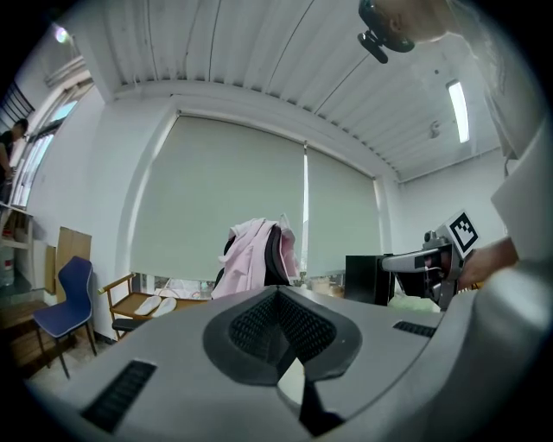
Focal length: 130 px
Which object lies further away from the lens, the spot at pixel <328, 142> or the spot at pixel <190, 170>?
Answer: the spot at pixel <328, 142>
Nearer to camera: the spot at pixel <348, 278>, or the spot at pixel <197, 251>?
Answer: the spot at pixel <197, 251>
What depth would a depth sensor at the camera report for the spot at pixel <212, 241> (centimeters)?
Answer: 113.9 centimeters
